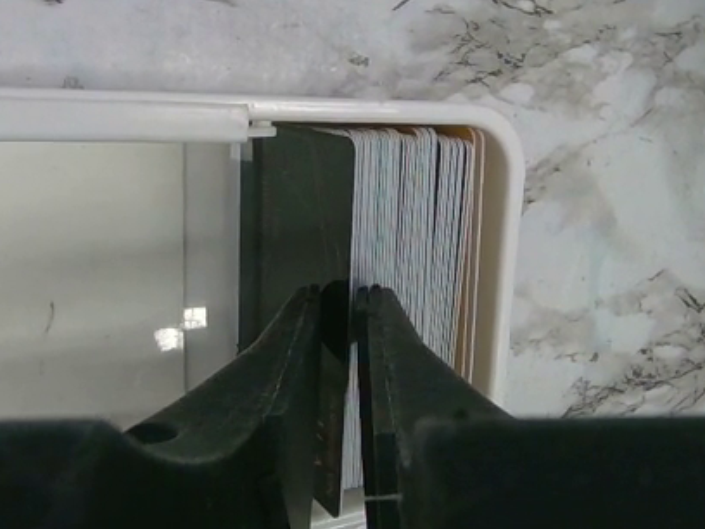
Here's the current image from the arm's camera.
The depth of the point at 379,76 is 8.0 in.
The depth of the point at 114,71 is 6.8 in.
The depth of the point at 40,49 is 6.5 in.
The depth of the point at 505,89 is 8.8 in.
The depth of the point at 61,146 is 6.6 in.
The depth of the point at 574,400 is 10.8 in.
